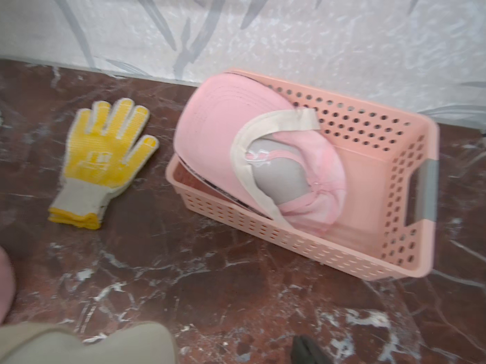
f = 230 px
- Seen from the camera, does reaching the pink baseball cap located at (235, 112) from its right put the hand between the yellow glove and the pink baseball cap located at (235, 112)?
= no
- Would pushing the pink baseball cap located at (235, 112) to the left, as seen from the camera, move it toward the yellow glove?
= yes
